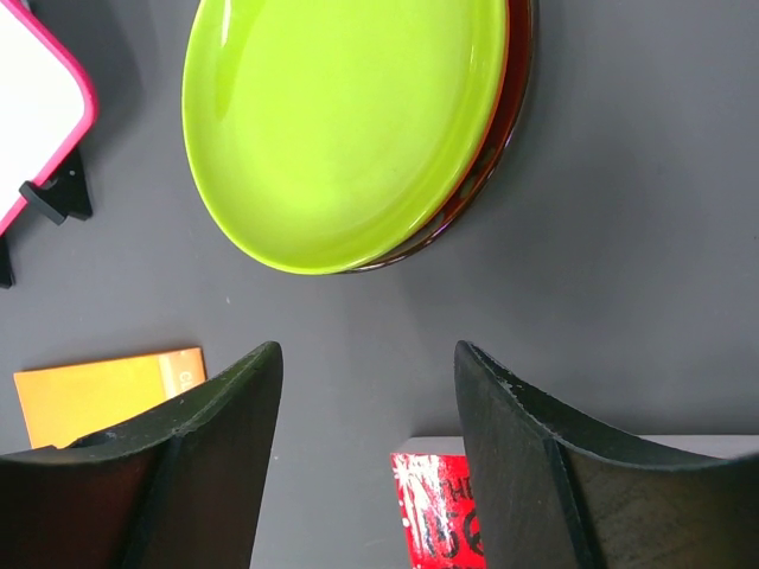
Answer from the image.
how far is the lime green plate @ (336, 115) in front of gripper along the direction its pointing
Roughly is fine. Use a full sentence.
Along the tool axis, the lime green plate @ (336, 115) sits beyond the tool tip by 9 centimeters.
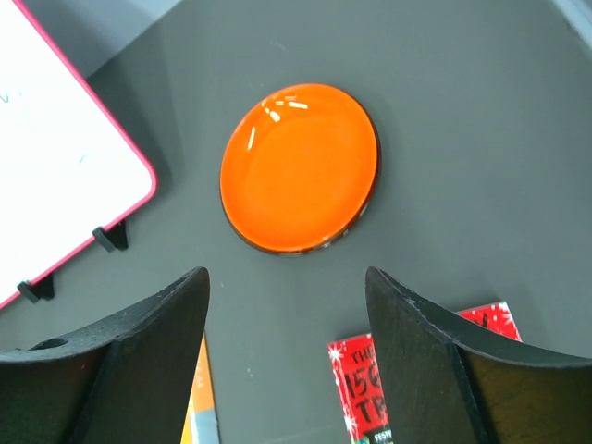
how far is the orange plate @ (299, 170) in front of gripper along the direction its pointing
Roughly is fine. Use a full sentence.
Along the tool axis, the orange plate @ (299, 170) sits beyond the tool tip by 17 centimeters.
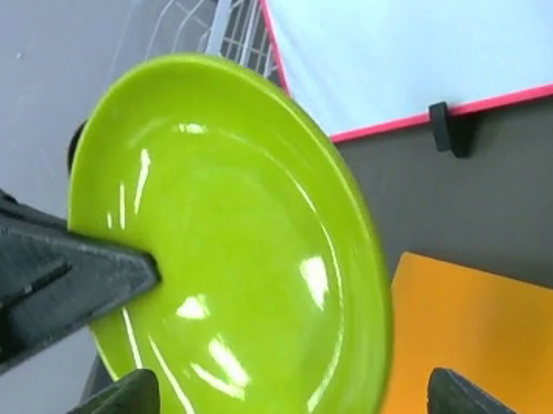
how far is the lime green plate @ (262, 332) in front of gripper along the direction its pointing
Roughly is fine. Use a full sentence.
Along the tool axis, the lime green plate @ (262, 332) sits beyond the tool tip by 5 centimeters.
